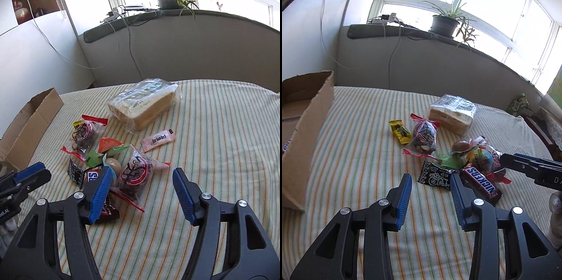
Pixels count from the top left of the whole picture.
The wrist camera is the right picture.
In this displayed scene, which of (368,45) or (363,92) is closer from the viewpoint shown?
(363,92)

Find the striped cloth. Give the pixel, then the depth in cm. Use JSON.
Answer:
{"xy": [358, 140], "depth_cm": 18.0}

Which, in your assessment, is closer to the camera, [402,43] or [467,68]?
[402,43]

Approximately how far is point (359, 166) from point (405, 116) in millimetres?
133

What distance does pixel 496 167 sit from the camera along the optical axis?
169mm

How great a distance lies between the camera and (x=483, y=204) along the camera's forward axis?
6.9cm

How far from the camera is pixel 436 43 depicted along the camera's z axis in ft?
1.658

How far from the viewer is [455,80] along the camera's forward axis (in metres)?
0.659

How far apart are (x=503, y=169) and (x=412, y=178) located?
5.24 inches

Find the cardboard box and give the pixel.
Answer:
(293, 133)

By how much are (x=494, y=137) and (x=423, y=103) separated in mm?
184

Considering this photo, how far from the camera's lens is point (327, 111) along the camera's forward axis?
0.202 meters

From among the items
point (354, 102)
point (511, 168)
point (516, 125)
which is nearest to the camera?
point (511, 168)

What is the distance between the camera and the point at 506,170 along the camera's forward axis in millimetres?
207

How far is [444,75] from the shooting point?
0.633 m

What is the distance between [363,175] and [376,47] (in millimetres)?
595

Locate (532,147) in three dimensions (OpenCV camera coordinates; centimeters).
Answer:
(33.3, 2.1, 30.0)

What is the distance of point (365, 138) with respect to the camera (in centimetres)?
18.7

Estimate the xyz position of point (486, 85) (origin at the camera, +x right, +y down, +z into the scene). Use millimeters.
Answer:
(390, -343, 704)
